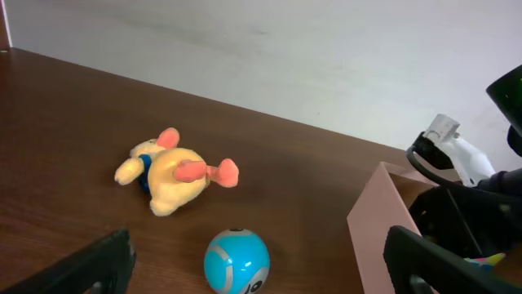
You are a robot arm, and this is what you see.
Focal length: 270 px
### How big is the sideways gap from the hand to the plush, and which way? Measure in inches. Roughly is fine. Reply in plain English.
Lining my fingers up with the plush takes a sideways move of 4 inches to the left.

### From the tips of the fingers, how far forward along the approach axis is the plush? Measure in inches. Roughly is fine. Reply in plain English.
Measured along the approach axis, the fingertips are short of the plush by 7 inches.

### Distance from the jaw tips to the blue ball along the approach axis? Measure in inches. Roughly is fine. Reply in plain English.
The along-axis distance from the fingertips to the blue ball works out to 3 inches.

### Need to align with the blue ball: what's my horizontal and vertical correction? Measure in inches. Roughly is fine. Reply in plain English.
You point straight at the blue ball after moving 1 inch to the left and 4 inches down.

